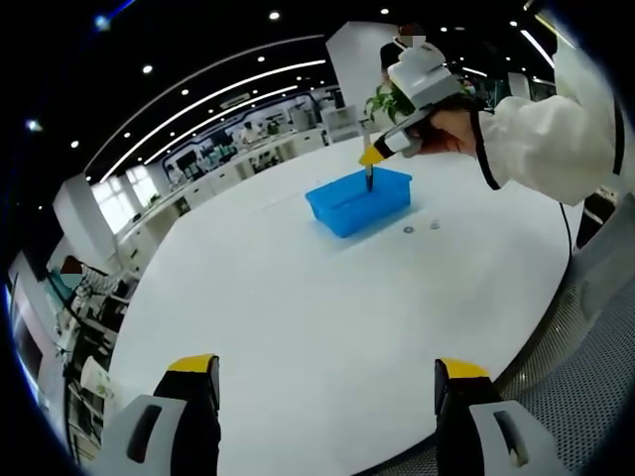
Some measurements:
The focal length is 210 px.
Input: How much further from the camera does the container at pixel (359, 200) appear to be than the surface at (237, 354), in cm?
Output: 9.3
Input: How much further from the camera does the surface at (187, 307) appear to be than the surface at (448, 320), in cm?
Output: 13.0
Input: How much further from the camera does the surface at (382, 98) appear to be than the surface at (252, 343), in cm?
Output: 35.3
Input: Distance between the surface at (296, 369) and the surface at (419, 308) please
Report lengths in cm.
Output: 14.0
